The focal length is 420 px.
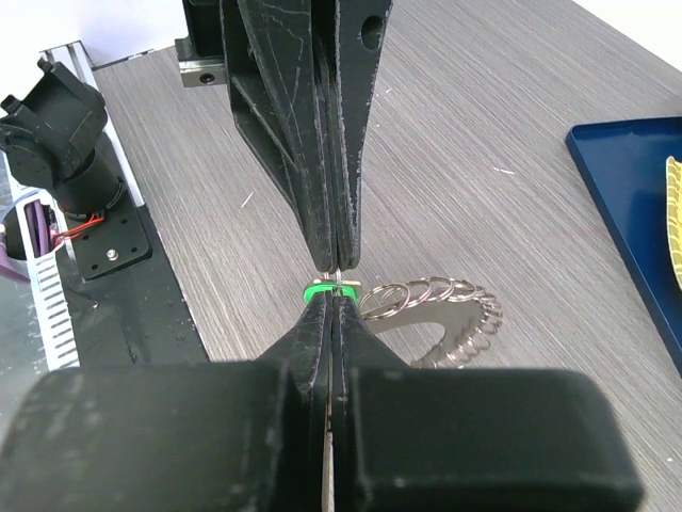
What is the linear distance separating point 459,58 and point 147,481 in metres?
0.648

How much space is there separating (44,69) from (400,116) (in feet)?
1.204

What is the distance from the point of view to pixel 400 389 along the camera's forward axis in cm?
3.4

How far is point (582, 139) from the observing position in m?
0.497

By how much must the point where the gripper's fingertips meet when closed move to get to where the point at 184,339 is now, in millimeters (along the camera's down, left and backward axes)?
(59, 142, -231)

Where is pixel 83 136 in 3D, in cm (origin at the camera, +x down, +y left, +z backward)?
(-10.4, 22.7, -36.2)

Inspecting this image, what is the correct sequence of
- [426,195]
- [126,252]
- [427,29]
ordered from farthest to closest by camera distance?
1. [427,29]
2. [426,195]
3. [126,252]

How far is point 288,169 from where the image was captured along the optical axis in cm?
15.8

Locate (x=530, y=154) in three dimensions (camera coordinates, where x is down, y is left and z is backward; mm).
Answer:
(-120, -222, -491)

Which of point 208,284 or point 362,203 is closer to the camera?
point 208,284

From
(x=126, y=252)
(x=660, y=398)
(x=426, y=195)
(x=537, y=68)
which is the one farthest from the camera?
(x=537, y=68)

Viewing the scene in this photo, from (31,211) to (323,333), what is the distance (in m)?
0.493

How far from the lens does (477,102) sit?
0.535 metres

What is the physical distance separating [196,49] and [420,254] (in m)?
0.306

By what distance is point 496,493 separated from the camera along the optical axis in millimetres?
29

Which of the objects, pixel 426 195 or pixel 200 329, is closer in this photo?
pixel 200 329

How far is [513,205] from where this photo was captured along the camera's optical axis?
17.86 inches

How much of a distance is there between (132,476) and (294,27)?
11.7 cm

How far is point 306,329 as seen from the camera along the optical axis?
105mm

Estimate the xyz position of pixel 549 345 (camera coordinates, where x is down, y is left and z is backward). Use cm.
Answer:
(8.1, -18.8, -37.6)

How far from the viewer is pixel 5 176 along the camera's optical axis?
1.564 feet

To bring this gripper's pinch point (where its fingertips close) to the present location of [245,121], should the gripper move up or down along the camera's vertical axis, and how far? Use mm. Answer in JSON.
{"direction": "up", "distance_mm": 73}

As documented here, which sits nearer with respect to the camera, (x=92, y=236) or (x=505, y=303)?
(x=505, y=303)

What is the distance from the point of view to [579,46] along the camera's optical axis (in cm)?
59.2

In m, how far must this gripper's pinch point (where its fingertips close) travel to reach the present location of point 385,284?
0.263

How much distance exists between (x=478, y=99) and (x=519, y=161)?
0.361ft

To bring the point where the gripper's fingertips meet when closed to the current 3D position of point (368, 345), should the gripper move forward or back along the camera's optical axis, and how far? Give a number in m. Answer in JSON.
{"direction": "back", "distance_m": 0.055}
